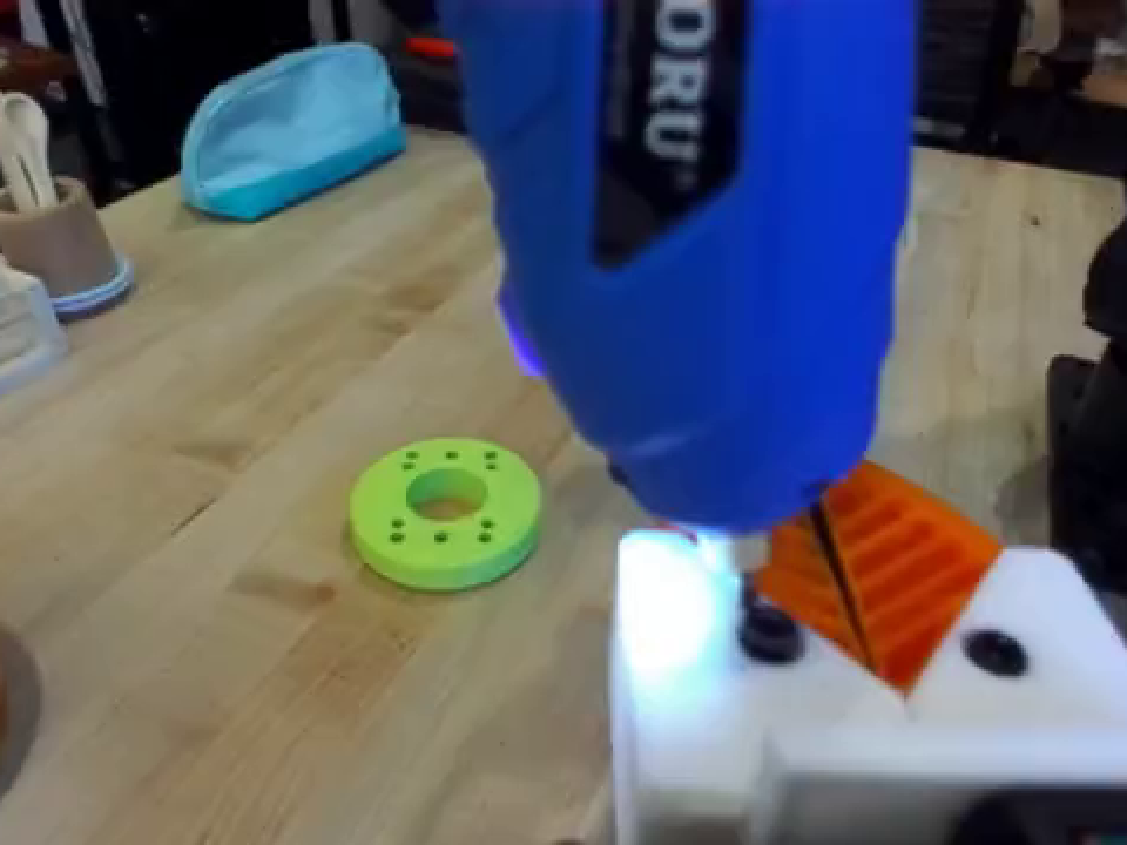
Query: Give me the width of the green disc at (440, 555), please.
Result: That'd be about 8 cm.
